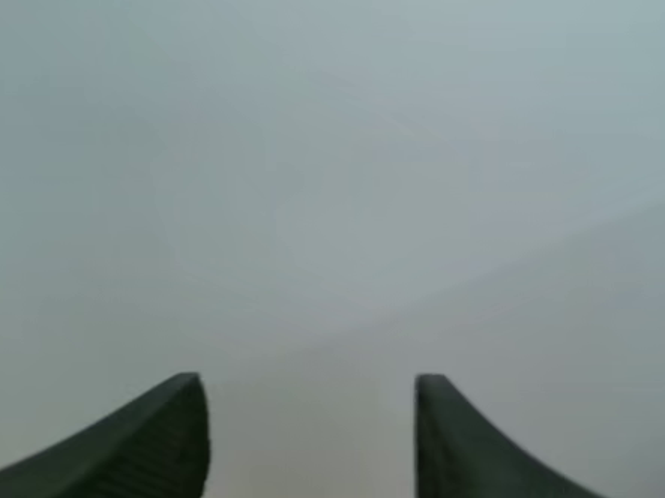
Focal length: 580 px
The distance of the surface at <102, 378> from the surface at <518, 372> is about 12.4 inches.
The distance of the surface at <578, 318> from the surface at <593, 99> is about 6.2 inches.
The distance of the surface at <248, 186> from the surface at <641, 17> is about 9.1 inches.
The camera is separated from the surface at <518, 372> by 16.6 inches.
